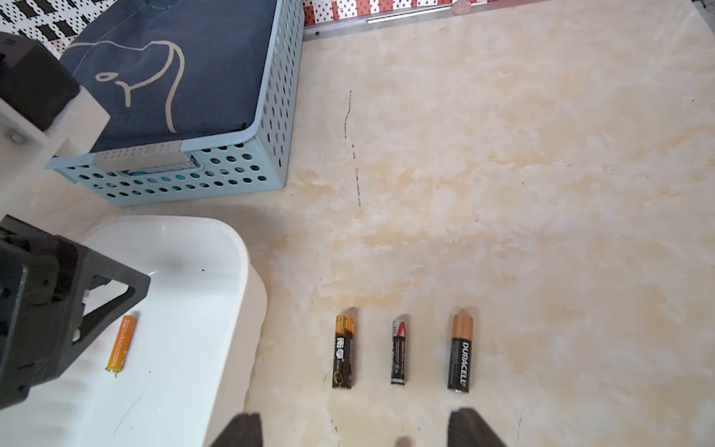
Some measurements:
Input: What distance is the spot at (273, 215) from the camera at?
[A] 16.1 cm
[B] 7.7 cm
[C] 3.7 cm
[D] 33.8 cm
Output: D
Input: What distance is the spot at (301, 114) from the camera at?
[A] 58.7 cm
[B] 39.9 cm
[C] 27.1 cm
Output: B
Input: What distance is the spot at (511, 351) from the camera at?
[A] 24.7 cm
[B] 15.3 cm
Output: A
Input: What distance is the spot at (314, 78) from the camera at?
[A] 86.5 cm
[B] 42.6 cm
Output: B
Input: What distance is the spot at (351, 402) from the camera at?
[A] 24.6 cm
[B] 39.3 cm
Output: A
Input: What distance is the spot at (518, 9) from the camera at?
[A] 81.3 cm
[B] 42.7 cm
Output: B
